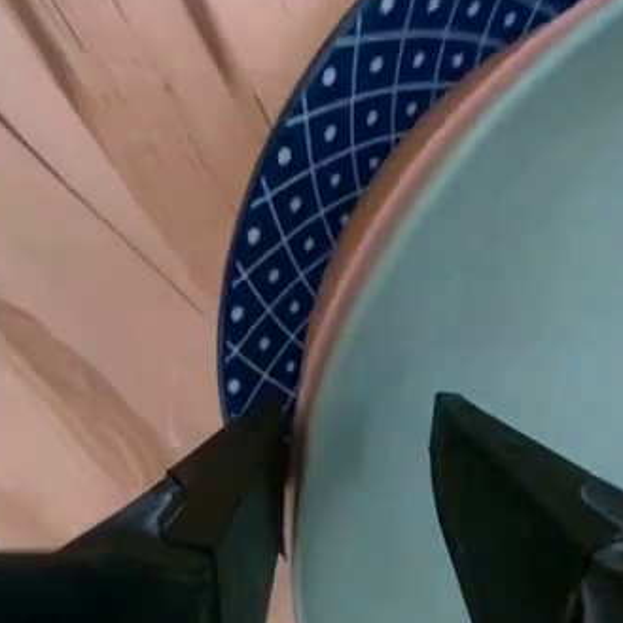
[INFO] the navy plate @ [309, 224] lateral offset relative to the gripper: left by 1.0 centimetres
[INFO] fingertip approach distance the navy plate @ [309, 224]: 2.7 centimetres
